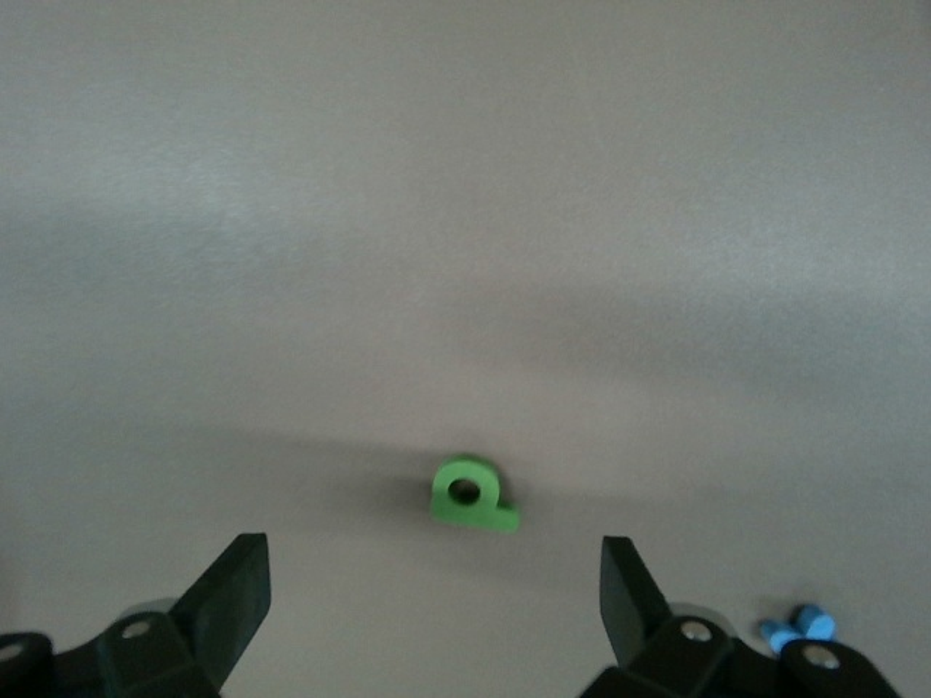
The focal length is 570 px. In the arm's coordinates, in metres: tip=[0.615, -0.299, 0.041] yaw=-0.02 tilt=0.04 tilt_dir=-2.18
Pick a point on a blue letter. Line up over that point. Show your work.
Blue letter: pixel (799, 627)
Where the gripper would land: (443, 516)
Gap right in the picture ≈ 0.131 m
Gap up in the picture ≈ -0.047 m
Picture right, in the arm's axes = (cos(yaw), sin(yaw)) = (cos(-0.02), sin(-0.02)) = (1.000, -0.020)
Picture up, in the arm's axes = (-sin(yaw), cos(yaw)) = (0.020, 1.000)
Move = gap right * picture right + gap up * picture up = 0.131 * (1.000, -0.020) + (-0.047) * (0.020, 1.000) = (0.130, -0.050) m
Goal = tip + move = (0.615, -0.299) + (0.130, -0.050) = (0.745, -0.349) m
Distance to move = sqrt(0.130^2 + (-0.050)^2) = 0.139 m
Lined up before moving (within 0.02 m)? 0.139 >= 0.02, so no
